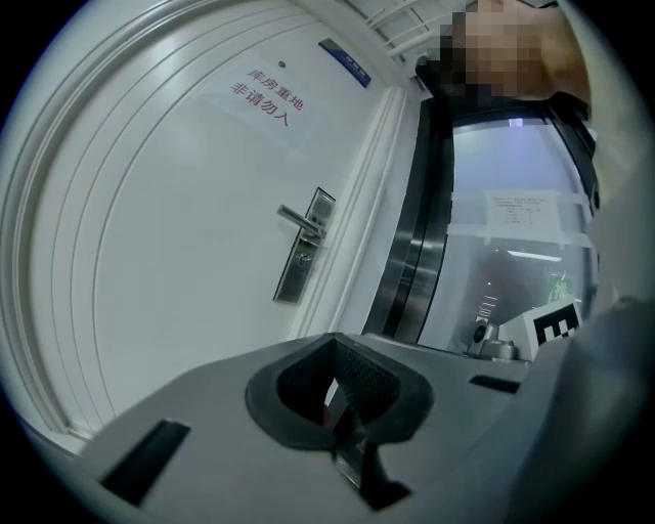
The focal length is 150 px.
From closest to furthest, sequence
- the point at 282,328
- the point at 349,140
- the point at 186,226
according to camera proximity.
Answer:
1. the point at 186,226
2. the point at 282,328
3. the point at 349,140

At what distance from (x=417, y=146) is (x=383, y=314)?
3.034ft

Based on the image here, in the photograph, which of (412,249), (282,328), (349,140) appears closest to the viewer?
(282,328)

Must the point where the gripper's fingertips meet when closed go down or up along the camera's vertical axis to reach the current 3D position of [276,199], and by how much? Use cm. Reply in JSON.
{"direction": "up", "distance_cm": 20.6}

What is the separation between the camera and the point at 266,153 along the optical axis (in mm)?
320

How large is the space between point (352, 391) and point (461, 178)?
1.000 meters

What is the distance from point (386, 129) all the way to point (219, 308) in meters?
0.862

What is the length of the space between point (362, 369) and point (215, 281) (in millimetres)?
347

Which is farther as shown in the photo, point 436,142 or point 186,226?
point 436,142

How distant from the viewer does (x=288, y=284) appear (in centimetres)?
39.4

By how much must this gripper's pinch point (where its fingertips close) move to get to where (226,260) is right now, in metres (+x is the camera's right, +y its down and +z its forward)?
(-0.233, -0.055, 0.196)

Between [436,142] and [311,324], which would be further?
[436,142]

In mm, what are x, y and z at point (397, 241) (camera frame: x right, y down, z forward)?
(290, -84, 614)

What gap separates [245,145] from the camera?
286 mm

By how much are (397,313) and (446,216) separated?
0.496 m

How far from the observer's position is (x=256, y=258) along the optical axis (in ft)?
1.133

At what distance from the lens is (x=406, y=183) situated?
0.659 m

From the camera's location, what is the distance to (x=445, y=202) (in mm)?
611

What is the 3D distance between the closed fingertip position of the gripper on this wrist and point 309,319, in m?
0.328

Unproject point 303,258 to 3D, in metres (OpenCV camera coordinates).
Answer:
(-0.067, -0.007, 0.410)

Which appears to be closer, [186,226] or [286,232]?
[186,226]

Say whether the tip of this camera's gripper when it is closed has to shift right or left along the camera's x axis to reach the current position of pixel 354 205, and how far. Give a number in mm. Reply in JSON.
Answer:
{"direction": "right", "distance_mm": 74}

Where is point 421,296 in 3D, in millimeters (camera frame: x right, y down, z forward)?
(375, 143, 563)

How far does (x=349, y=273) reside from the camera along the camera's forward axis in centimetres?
46.2

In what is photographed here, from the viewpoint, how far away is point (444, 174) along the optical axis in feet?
2.105

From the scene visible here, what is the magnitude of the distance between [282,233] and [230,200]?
14.6 cm

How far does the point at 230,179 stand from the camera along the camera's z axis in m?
0.286
